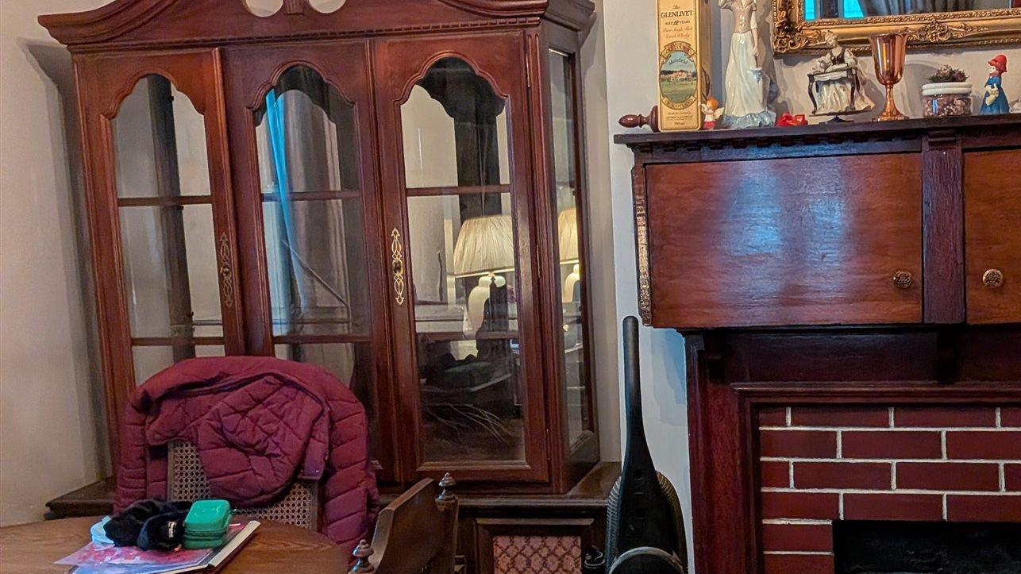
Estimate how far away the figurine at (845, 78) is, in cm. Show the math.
Endpoints: (833, 38), (833, 118)
Actual size ≈ 15.5 cm
Size in pixels = 118 - 38 = 80 px
Focal length ≈ 1270 px
Depth = focal length · actual size / size in pixels = 1270 · 15.5 / 80 = 246.1 cm
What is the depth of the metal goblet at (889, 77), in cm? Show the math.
Endpoints: (888, 32), (895, 120)
Actual size ≈ 17.4 cm
Size in pixels = √((895 - 888)² + (120 - 32)²) = 88 px
Depth = focal length · actual size / size in pixels = 1270 · 17.4 / 88 = 251.1 cm
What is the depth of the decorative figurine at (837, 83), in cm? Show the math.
Endpoints: (833, 38), (833, 118)
Actual size ≈ 15.5 cm
Size in pixels = 118 - 38 = 80 px
Depth = focal length · actual size / size in pixels = 1270 · 15.5 / 80 = 246.1 cm
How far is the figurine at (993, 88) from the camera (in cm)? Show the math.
Endpoints: (994, 55), (996, 114)
Actual size ≈ 11.5 cm
Size in pixels = √((996 - 994)² + (114 - 55)²) = 59 px
Depth = focal length · actual size / size in pixels = 1270 · 11.5 / 59 = 247.5 cm
